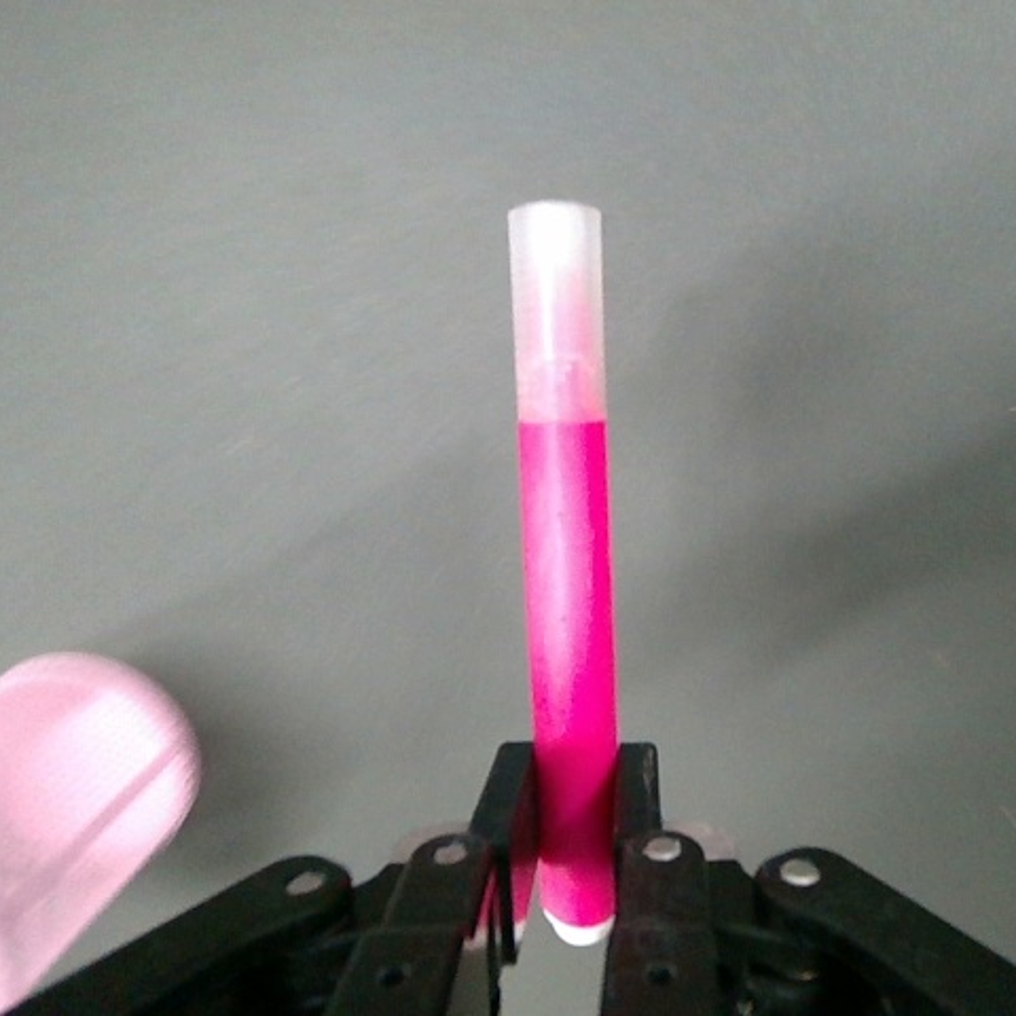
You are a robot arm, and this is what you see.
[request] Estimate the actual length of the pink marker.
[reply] 13.0 cm
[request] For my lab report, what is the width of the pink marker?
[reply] 1.6 cm
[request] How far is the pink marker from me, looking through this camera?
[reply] 14.2 cm
